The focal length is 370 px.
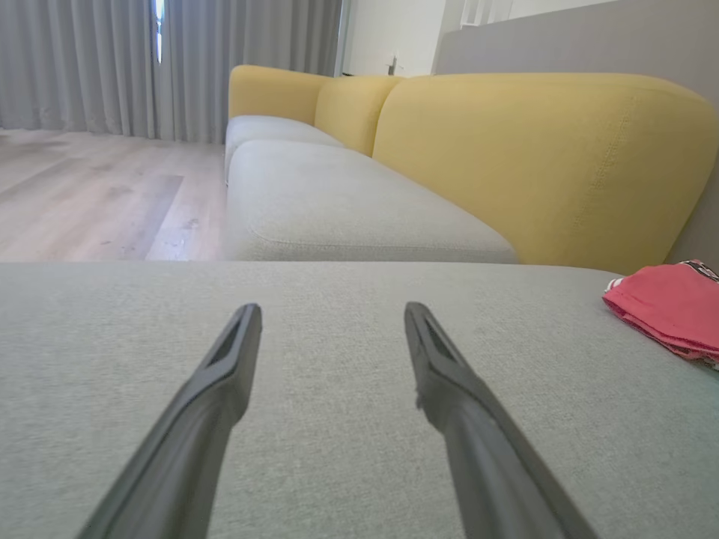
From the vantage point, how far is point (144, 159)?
2.325m

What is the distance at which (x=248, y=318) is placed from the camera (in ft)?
0.304

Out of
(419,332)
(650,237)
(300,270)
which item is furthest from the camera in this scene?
(650,237)

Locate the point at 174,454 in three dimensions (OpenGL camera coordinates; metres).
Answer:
(-0.031, -0.031, -0.057)

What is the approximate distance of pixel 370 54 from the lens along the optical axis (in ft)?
8.224

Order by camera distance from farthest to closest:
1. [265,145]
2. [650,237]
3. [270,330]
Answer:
[265,145] > [650,237] > [270,330]

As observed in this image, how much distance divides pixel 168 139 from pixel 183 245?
2.418 metres

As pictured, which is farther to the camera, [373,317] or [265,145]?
[265,145]

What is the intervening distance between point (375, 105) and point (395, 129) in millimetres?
271

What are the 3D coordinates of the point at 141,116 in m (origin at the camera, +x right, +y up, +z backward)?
(-1.879, 1.331, -3.034)

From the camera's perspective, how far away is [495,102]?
916 mm

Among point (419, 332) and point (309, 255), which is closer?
point (419, 332)

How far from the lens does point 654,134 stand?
64.7 cm

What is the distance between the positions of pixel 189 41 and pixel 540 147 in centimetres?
322.7

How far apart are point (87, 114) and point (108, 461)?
3756mm

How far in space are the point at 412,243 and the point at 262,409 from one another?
19.27 inches

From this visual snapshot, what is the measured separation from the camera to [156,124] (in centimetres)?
309.8

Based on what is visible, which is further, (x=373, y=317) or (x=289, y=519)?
(x=373, y=317)

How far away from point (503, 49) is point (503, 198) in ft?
2.621

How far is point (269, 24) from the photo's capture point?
120.33 inches

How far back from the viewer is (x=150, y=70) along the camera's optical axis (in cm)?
291.3

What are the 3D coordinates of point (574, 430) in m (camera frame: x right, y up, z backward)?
(0.137, -0.103, -0.235)

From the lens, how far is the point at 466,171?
0.993 m
